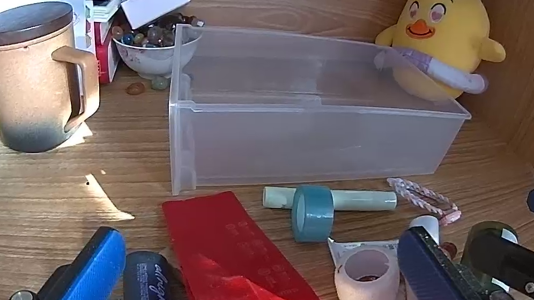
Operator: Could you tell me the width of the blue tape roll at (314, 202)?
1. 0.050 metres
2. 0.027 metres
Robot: 2
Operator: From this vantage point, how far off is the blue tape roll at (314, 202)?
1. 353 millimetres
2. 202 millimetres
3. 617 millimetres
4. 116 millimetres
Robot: 2
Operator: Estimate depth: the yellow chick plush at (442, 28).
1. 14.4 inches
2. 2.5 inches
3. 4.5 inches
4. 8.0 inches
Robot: 1
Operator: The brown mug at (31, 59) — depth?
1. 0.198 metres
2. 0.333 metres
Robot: 1
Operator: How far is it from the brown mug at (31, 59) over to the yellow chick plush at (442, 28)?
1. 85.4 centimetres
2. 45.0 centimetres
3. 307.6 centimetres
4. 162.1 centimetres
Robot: 2
